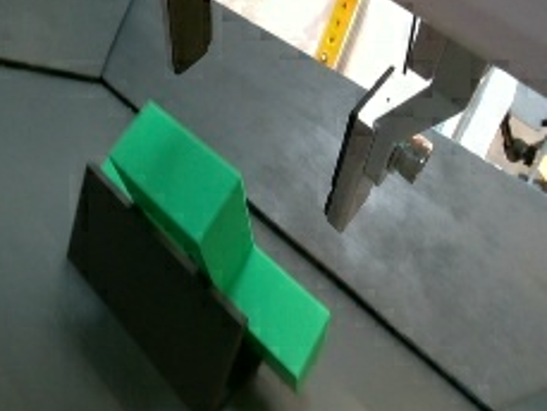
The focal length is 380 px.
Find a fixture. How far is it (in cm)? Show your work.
Location: (156, 302)
Opposite edges: (122, 323), (250, 222)
Size in the image = √((250 - 122)² + (323 - 222)²) = 163 px
Physical size ≈ 8.6 cm
Depth = focal length × physical size / size in the image = 380 × 8.6 / 163 = 20.0 cm
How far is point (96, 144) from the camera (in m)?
0.38
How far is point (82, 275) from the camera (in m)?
0.23
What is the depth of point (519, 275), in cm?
36.5
